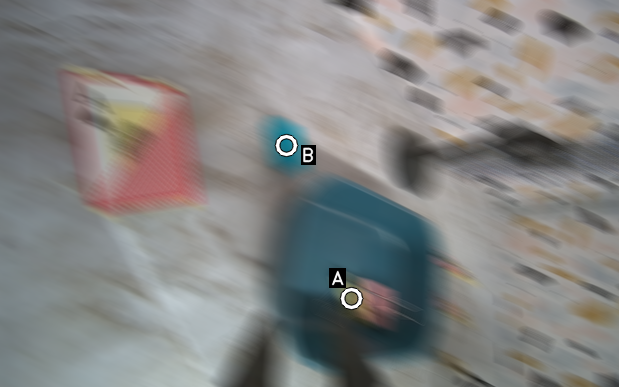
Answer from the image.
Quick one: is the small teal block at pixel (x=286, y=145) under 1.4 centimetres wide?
no
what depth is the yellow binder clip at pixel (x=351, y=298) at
27.3 centimetres
